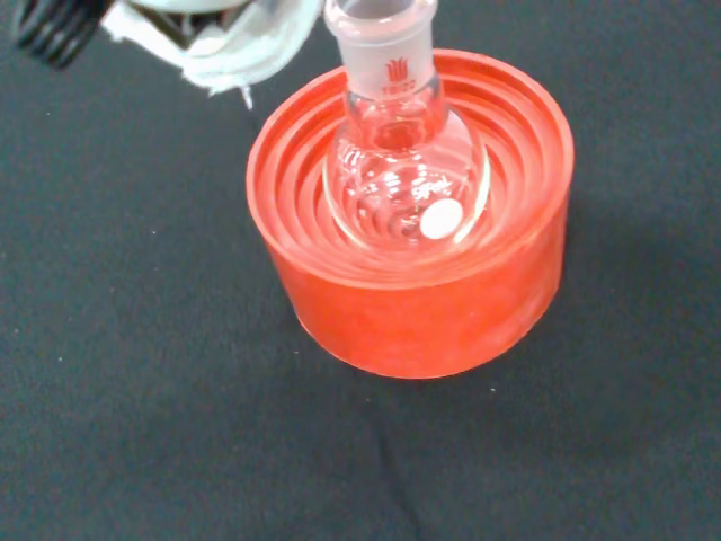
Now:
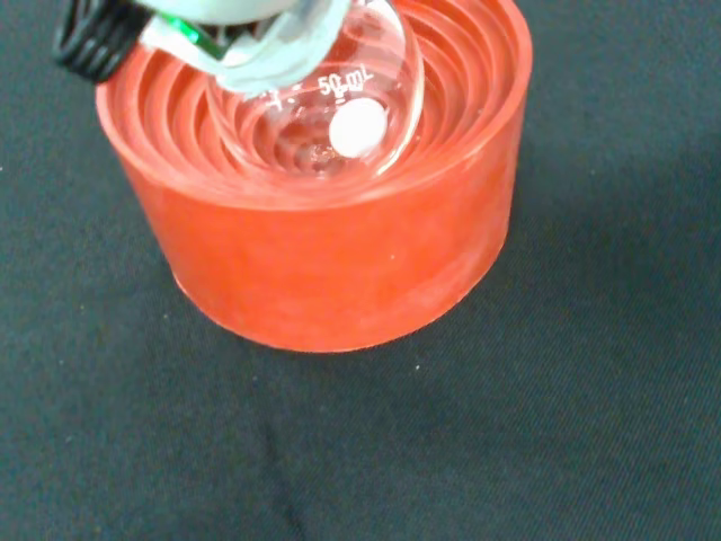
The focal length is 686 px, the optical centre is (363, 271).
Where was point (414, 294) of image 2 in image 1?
[488, 336]
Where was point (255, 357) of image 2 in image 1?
[366, 383]
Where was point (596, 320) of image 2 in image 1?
[634, 348]
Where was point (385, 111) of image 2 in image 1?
[461, 205]
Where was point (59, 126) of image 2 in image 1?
[195, 195]
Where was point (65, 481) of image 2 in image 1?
[238, 480]
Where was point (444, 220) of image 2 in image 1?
[511, 285]
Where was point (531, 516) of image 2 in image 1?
[584, 504]
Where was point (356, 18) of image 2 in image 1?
[438, 136]
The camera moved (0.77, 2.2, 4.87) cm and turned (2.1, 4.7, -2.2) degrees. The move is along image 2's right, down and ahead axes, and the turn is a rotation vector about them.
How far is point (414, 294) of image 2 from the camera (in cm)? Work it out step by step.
Same point in image 1: (488, 336)
Lens distortion: small
Corrected for the turn = (488, 336) rotated by (-2.1, -4.7, 2.2) degrees = (428, 364)
Parallax in y = 364 - 294 = 70 px
Pixels from centre = 364 - 271 = 93 px
Depth = (focal length × move down - pixels from centre × move ahead) / parallax = (686 × 2.2 - 93 × 4.87) / 70 = (1509.2 - 452.91) / 70 = 1056.29 / 70 = 15.1 cm
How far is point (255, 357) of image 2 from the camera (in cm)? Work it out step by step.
Same point in image 1: (366, 383)
Lens distortion: small
Corrected for the turn = (366, 383) rotated by (-2.1, -4.7, 2.2) degrees = (305, 408)
Parallax in y = 408 - 357 = 51 px
Pixels from centre = 408 - 271 = 137 px
Depth = (focal length × move down - pixels from centre × move ahead) / parallax = (686 × 2.2 - 137 × 4.87) / 51 = (1509.2 - 667.19) / 51 = 842.01 / 51 = 16.5 cm
